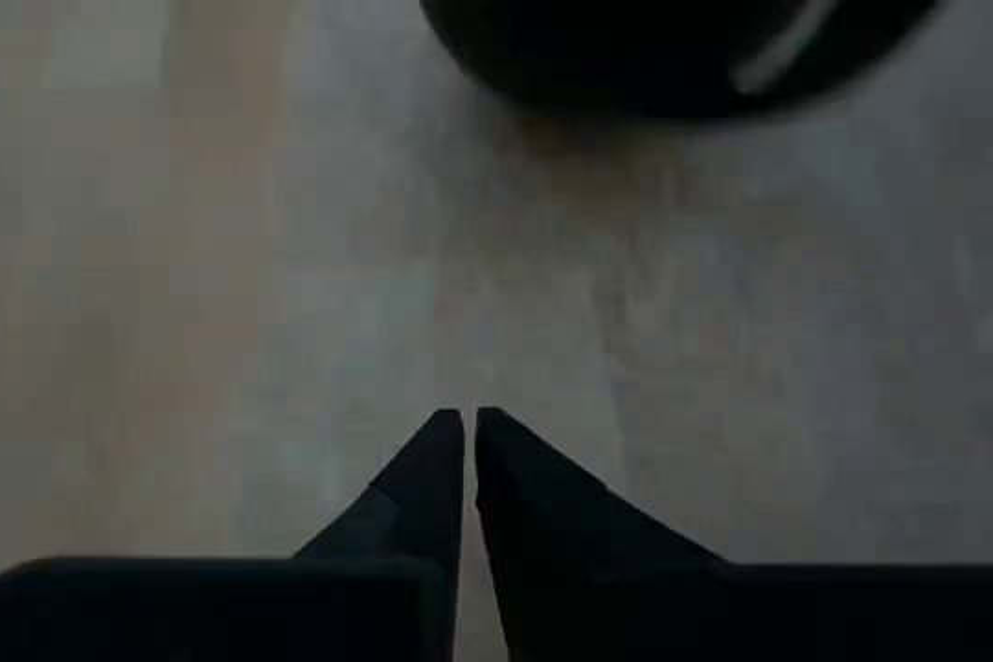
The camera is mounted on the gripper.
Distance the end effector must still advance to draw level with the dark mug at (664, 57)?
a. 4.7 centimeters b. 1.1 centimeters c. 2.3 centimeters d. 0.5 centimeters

a.

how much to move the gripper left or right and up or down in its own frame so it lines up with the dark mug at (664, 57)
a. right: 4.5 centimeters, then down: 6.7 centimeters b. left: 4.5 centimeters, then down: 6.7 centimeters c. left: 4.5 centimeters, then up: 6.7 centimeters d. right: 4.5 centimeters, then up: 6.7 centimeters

d.

